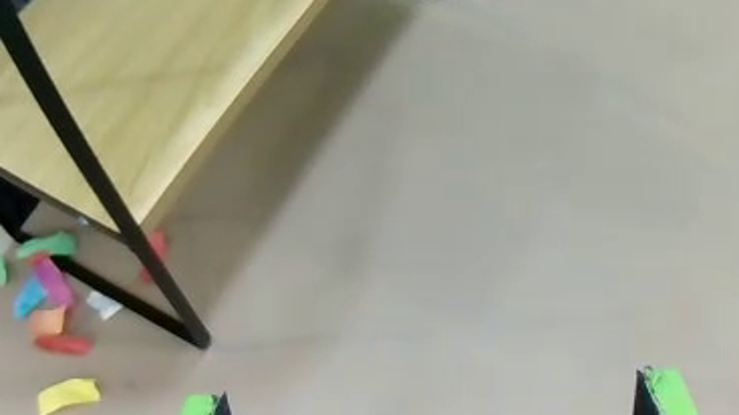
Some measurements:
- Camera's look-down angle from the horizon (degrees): 58°
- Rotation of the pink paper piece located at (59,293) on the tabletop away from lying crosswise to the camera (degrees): 54°
